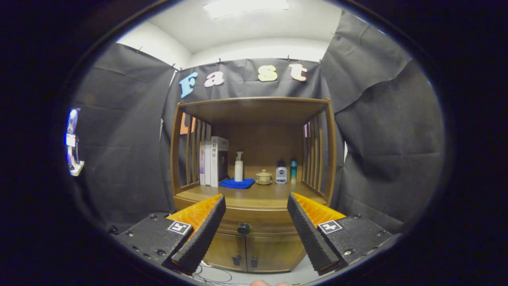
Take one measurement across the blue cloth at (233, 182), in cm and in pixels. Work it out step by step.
Actual span ≈ 15.5 cm
Edge pixels: (221, 182), (253, 183)
Apparent span = sqrt((253 - 221)^2 + (183 - 182)^2) = 32 px
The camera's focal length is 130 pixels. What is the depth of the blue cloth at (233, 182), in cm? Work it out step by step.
Distance = focal length * actual span / apparent span = 130 * 15.5 / 32 = 63.0 cm
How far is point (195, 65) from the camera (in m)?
1.320
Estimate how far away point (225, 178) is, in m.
0.664
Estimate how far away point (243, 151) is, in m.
0.713
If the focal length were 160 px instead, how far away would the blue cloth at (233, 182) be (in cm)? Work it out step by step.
Distance = focal length * actual span / apparent span = 160 * 15.5 / 32 = 77.5 cm
